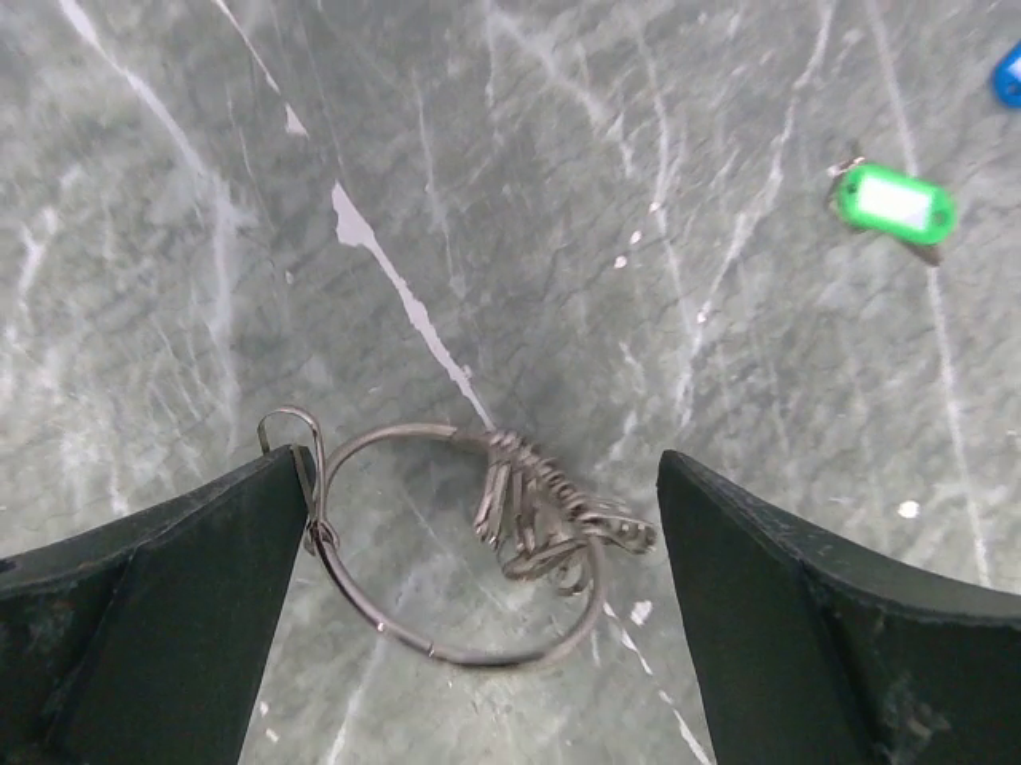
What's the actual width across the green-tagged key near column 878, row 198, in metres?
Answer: 0.023 metres
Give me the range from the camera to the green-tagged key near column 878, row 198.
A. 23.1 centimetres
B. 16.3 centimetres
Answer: A
